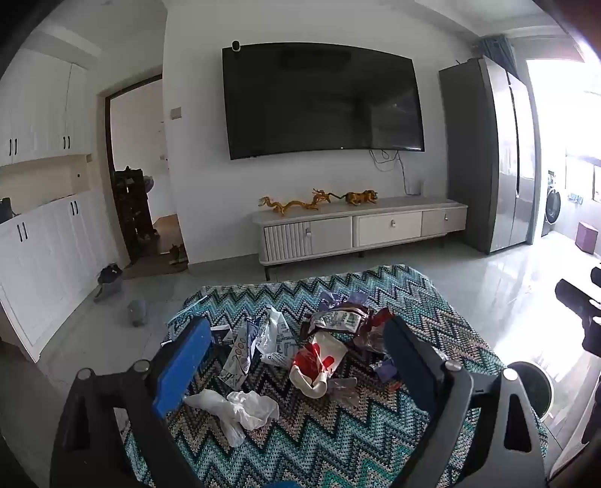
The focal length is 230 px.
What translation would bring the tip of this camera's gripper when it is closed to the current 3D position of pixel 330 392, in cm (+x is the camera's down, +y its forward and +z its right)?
(14.9, 13.1, 4.4)

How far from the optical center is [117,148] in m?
2.028

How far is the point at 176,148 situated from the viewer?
1363mm

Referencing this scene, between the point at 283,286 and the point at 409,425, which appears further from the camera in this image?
the point at 283,286

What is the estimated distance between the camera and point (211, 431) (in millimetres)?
220

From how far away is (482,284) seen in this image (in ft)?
3.828

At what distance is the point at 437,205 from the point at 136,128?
3529 mm

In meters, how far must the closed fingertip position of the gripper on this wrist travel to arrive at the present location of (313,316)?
0.239

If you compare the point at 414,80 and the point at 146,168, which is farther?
the point at 146,168

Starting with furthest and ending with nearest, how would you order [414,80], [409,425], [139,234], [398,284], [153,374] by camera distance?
[139,234]
[414,80]
[398,284]
[409,425]
[153,374]

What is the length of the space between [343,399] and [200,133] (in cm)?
167.6

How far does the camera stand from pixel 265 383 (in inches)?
11.85

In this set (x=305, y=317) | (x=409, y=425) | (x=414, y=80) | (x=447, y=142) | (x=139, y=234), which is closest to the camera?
(x=409, y=425)

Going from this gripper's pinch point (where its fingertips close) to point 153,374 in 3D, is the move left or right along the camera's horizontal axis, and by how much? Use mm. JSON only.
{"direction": "left", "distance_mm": 53}

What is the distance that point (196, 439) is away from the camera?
0.204m

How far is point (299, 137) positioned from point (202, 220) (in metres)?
0.912

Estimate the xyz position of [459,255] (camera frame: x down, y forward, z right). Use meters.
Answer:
(0.017, 1.578, 1.348)

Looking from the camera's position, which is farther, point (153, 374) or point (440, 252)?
point (440, 252)

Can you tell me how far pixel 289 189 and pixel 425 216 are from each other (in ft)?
3.502

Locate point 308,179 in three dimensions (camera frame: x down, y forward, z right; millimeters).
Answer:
(-522, 1595, 77)

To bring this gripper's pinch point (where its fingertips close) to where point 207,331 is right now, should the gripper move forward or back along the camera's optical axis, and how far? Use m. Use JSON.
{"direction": "back", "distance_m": 0.027}

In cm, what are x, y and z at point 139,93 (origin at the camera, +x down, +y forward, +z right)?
(-192.7, 177.6, -190.3)

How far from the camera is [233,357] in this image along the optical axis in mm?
321

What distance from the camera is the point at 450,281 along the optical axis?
4.168ft

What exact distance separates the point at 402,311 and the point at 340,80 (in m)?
1.650

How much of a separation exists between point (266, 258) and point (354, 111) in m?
1.237

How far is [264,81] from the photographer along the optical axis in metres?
1.240
